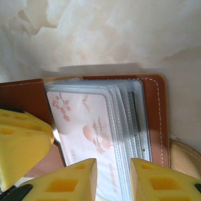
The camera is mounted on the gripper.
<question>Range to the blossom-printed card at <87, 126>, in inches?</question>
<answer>4.5 in</answer>
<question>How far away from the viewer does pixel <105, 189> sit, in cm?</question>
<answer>12.8 cm</answer>
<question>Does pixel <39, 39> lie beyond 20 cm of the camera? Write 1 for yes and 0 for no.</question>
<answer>0</answer>
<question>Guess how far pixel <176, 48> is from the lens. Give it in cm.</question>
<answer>8.0 cm</answer>
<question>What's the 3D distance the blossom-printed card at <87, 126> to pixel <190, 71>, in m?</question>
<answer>0.071 m</answer>
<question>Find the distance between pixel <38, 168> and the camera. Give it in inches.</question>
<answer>7.1 in</answer>
